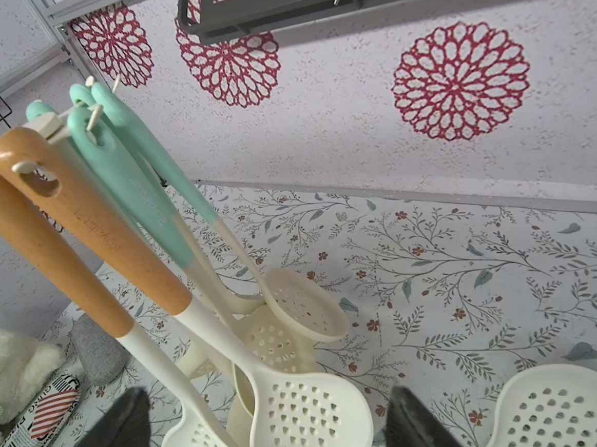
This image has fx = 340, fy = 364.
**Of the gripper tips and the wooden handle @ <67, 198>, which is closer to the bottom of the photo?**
the gripper tips

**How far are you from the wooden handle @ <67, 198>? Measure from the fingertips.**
12 cm

